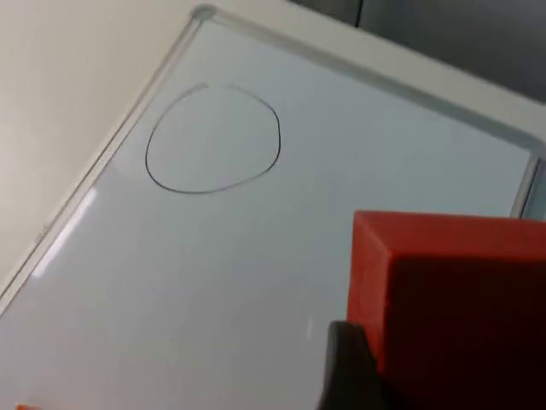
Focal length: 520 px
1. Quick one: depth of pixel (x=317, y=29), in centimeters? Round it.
59 cm.
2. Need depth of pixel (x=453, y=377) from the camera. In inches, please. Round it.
4 in.
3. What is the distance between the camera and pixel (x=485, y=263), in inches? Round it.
3 in.
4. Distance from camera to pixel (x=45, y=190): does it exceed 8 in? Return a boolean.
True
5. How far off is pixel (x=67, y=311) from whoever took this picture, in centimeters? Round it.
45 cm.
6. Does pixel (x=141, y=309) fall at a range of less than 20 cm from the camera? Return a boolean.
False
